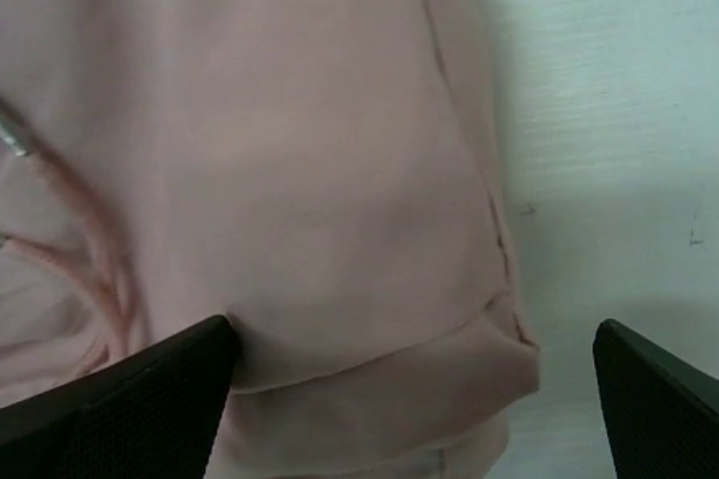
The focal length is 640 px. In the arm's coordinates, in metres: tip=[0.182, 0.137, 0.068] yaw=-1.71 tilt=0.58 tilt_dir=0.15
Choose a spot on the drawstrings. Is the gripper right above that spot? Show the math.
Drawstrings: pixel (89, 214)
Going straight down, the gripper lands at: (412, 332)
Gap right in the picture ≈ -0.092 m
Gap up in the picture ≈ 0.020 m
Picture right, in the arm's axes = (cos(yaw), sin(yaw)) = (cos(-1.71), sin(-1.71)) = (-0.139, -0.990)
Picture up, in the arm's axes = (-sin(yaw), cos(yaw)) = (0.990, -0.139)
Move = gap right × picture right + gap up × picture up = -0.092 × (-0.139, -0.990) + 0.020 × (0.990, -0.139) = (0.033, 0.088) m
Goal = tip + move = (0.182, 0.137) + (0.033, 0.088) = (0.215, 0.225) m
Length of the move = √(0.033² + 0.088²) = 0.094 m
Lined up (within 0.02 m)? 0.094 ≥ 0.02, so no
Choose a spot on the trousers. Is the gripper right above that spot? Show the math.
Trousers: pixel (245, 107)
Going straight down, the gripper lands at: (412, 332)
Gap right in the picture ≈ -0.038 m
Gap up in the picture ≈ 0.051 m
Picture right, in the arm's axes = (cos(yaw), sin(yaw)) = (cos(-1.71), sin(-1.71)) = (-0.139, -0.990)
Picture up, in the arm's axes = (-sin(yaw), cos(yaw)) = (0.990, -0.139)
Move = gap right × picture right + gap up × picture up = -0.038 × (-0.139, -0.990) + 0.051 × (0.990, -0.139) = (0.056, 0.031) m
Goal = tip + move = (0.182, 0.137) + (0.056, 0.031) = (0.238, 0.168) m
Length of the move = √(0.056² + 0.031²) = 0.064 m
Lined up (within 0.02 m)? 0.064 ≥ 0.02, so no
